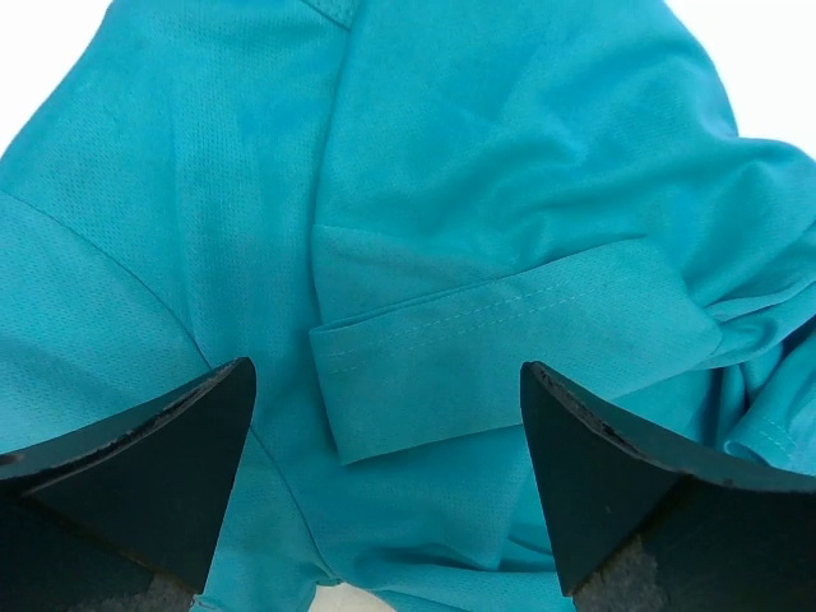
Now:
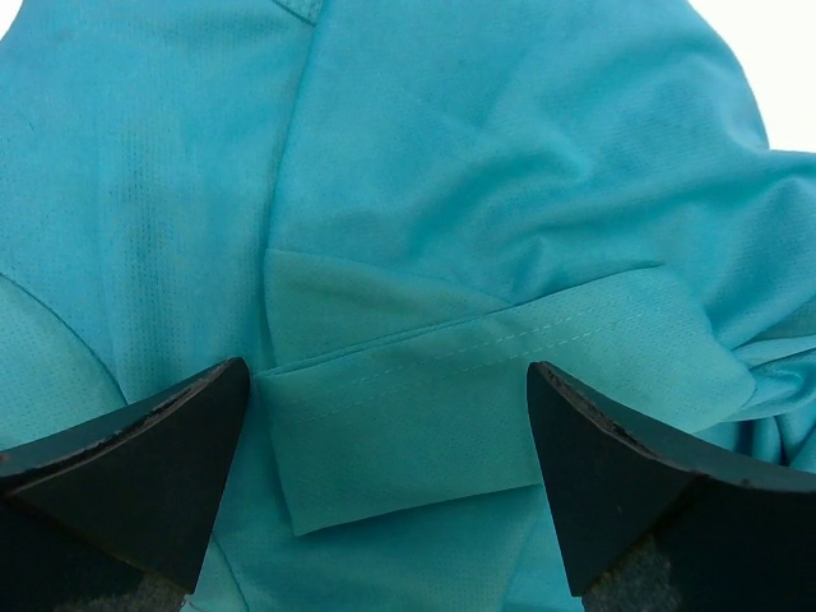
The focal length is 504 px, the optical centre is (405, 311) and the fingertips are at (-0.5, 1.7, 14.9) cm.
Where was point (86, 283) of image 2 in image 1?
[164, 254]
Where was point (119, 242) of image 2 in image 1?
[192, 219]
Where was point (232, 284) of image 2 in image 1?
[285, 254]
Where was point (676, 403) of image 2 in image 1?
[656, 351]
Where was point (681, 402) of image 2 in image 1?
[660, 350]
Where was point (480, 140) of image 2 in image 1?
[493, 130]
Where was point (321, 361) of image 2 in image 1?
[359, 320]
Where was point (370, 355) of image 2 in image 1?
[401, 315]
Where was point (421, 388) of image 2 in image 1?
[444, 341]
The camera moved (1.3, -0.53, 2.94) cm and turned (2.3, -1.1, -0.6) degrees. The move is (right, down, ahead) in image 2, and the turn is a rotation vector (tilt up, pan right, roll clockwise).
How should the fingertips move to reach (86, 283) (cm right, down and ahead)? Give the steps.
Same point in image 1: (164, 254)
Lens distortion: small
Corrected for the turn = (164, 254) rotated by (-2.3, 1.1, 0.6) degrees = (177, 272)
Disparity in x = 177 - 86 = 91 px
Pixels from centre = 177 - 405 = -228 px
Depth = (focal length × move right - pixels from centre × move ahead) / disparity = (504 × 1.3 - (-228) × 2.94) / 91 = (655.2 - (-670.32)) / 91 = 1325.52 / 91 = 14.6 cm
Right of the camera = (x - centre x) × depth / focal length = (86 - 405) × 14.6 / 504 = -9.2 cm
Down from the camera = (y - centre y) × depth / focal length = (283 - 311) × 14.6 / 504 = -0.8 cm
From the fingertips = (right, down, depth) - fingertips = (-9.2, -0.8, 14.6) - (-0.5, 1.7, 14.9) = (-8.7, -2.5, -0.3) cm
Between the fingers? no
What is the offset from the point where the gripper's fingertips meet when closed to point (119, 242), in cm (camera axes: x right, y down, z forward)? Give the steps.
Same point in image 1: (192, 219)
Lens distortion: small
Corrected for the turn = (192, 219) rotated by (-2.3, 1.1, 0.6) degrees = (206, 238)
Disparity in x = 206 - 119 = 87 px
Pixels from centre = 206 - 405 = -199 px
Depth = (focal length × move right - pixels from centre × move ahead) / disparity = (504 × 1.3 - (-199) × 2.94) / 87 = (655.2 - (-585.06)) / 87 = 1240.26 / 87 = 14.3 cm
Right of the camera = (x - centre x) × depth / focal length = (119 - 405) × 14.3 / 504 = -8.1 cm
Down from the camera = (y - centre y) × depth / focal length = (242 - 311) × 14.3 / 504 = -2.0 cm
From the fingertips = (right, down, depth) - fingertips = (-8.1, -2.0, 14.3) - (-0.5, 1.7, 14.9) = (-7.6, -3.7, -0.6) cm
Between the fingers? no
